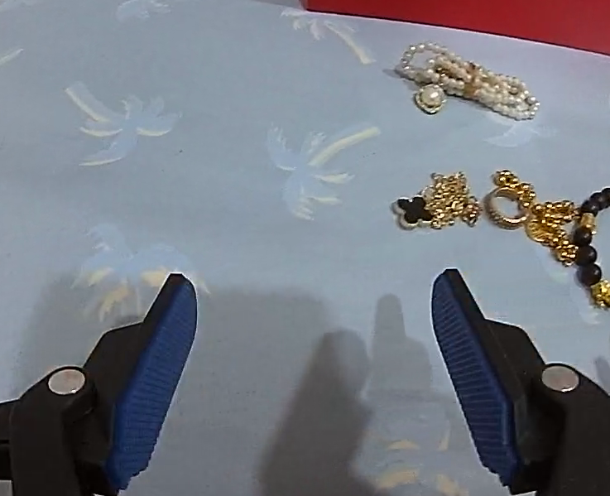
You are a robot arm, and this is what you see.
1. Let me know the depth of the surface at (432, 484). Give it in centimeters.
13.2 centimetres
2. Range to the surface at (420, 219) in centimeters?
17.7 centimetres
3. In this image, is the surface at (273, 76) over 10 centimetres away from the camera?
yep
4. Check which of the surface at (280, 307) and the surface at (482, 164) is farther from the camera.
the surface at (482, 164)
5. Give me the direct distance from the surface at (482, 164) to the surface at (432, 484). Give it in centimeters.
12.6 centimetres
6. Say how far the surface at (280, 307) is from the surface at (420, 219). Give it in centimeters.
5.9 centimetres
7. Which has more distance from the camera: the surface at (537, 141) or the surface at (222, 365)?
the surface at (537, 141)
